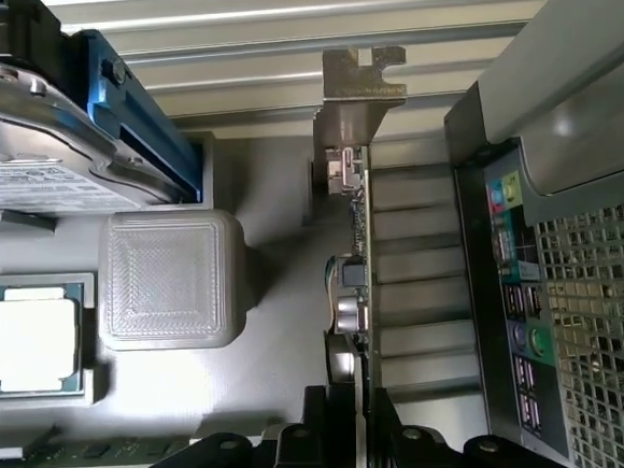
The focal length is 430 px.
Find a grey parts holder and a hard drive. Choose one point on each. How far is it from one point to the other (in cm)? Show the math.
Grey parts holder: pixel (173, 281), depth ≈ 8.6 cm
Hard drive: pixel (70, 137), depth ≈ 10.8 cm
Gap in the image plane ≈ 4.9 cm
Depth gap = 10.8 − 8.6 = 2.2 cm
Distance = √(gap in the image plane² + depth gap²) = √(4.9² + 2.2²) = 5.4 cm
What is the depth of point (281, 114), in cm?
24.2
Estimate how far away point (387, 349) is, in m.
0.231
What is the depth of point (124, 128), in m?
0.121
